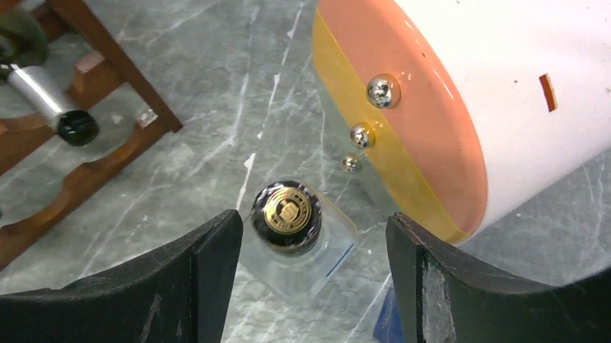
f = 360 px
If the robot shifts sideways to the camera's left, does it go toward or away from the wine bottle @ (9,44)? toward
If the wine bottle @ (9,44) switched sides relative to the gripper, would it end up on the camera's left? no
